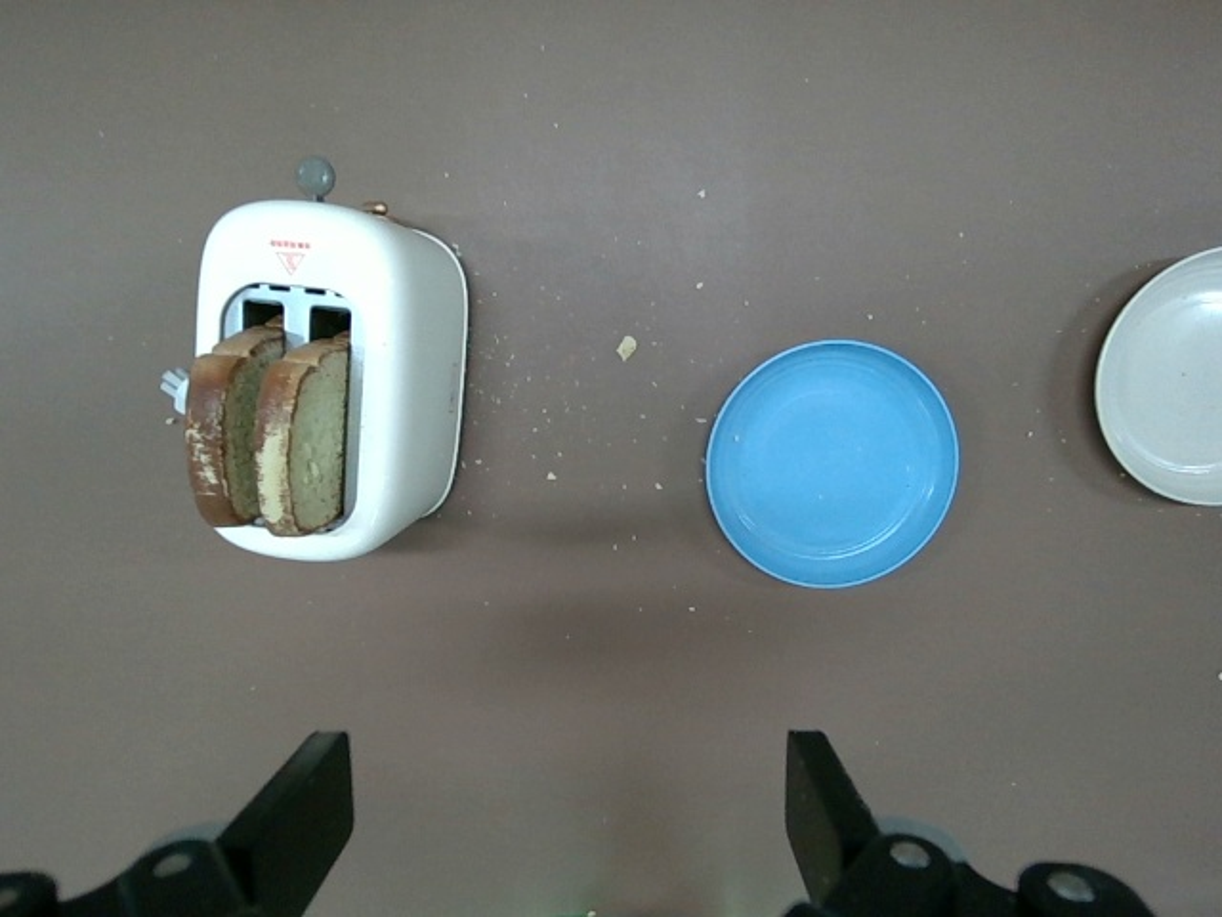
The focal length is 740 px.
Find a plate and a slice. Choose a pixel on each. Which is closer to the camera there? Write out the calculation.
Plate: at (833, 444), depth ≈ 59.5 cm
Slice: at (302, 396), depth ≈ 38.9 cm
Compare the depths: 38.9 < 59.5
Answer: slice
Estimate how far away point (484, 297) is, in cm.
59.1
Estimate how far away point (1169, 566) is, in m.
0.604
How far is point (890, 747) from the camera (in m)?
0.643
